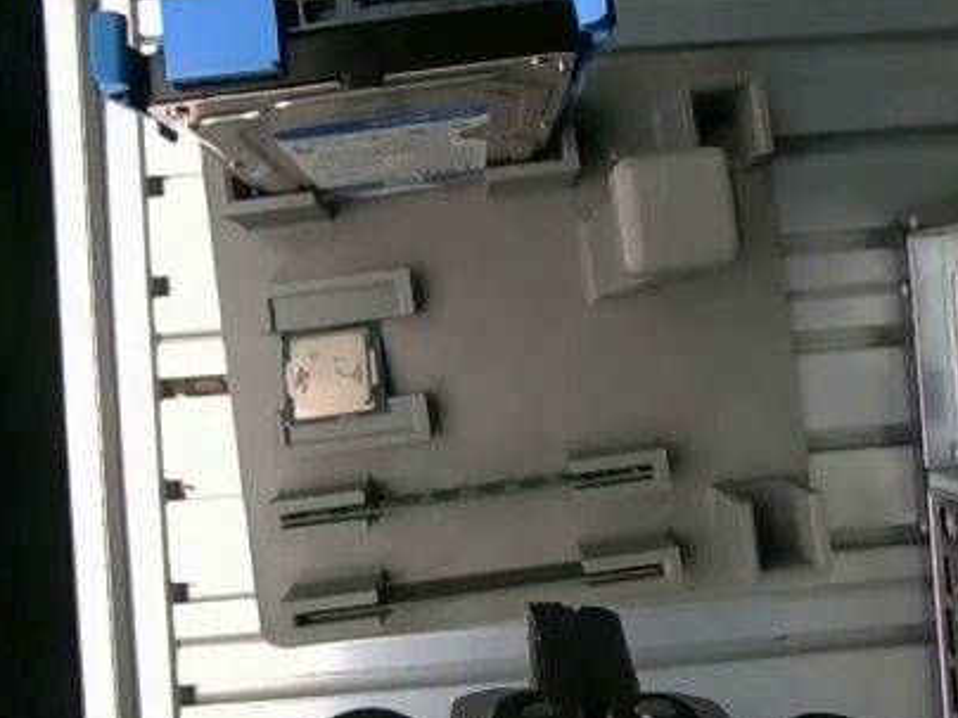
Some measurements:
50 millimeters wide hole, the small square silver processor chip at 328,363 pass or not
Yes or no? yes
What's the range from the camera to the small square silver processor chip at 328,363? about 35 centimeters
